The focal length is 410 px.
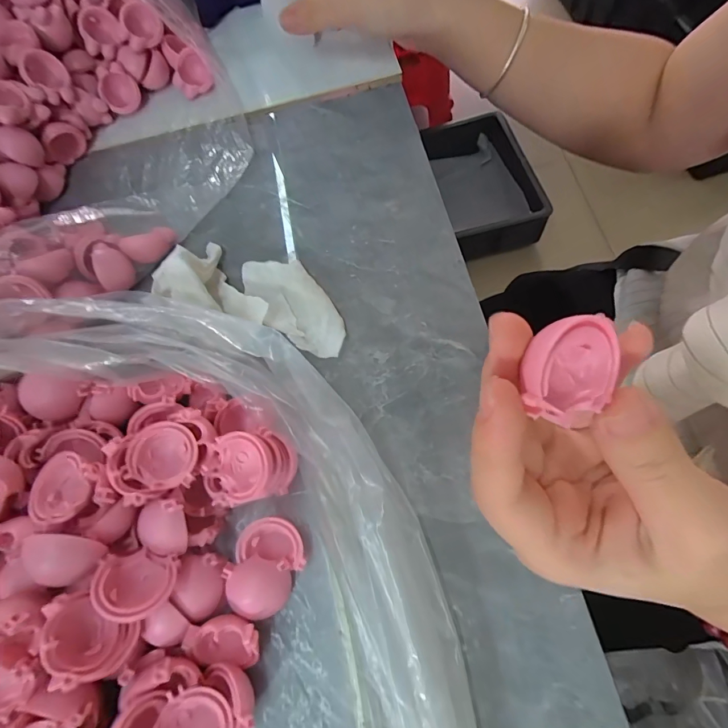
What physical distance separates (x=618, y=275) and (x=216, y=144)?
1.201 ft

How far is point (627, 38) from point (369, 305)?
29.1 centimetres

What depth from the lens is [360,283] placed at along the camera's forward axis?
0.253 m

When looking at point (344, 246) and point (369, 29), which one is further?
point (369, 29)

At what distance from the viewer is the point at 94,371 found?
20.3cm

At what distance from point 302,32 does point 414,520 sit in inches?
13.91

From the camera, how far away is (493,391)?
0.104 metres

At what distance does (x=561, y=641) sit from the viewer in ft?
0.580

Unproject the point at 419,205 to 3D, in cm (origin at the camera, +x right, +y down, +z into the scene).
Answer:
(3.7, -10.6, 27.1)

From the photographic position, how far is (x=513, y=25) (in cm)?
29.2

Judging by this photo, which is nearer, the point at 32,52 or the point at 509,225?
the point at 32,52

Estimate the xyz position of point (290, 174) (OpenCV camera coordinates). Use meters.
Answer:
(-0.052, -0.133, 0.285)

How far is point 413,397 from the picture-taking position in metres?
0.223

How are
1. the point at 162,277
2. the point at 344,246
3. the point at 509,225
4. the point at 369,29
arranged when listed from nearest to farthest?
the point at 162,277 < the point at 344,246 < the point at 369,29 < the point at 509,225

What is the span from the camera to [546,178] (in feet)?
3.717

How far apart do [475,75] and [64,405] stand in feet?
1.162

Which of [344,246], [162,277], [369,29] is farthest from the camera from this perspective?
[369,29]

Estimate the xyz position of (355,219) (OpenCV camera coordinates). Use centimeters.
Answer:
(-0.6, -9.7, 27.2)

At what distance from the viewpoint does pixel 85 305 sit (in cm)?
20.4

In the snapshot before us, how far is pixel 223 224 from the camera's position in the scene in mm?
279

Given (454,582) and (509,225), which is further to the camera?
(509,225)

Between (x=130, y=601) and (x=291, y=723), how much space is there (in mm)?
86

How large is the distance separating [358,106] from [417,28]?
0.209 feet
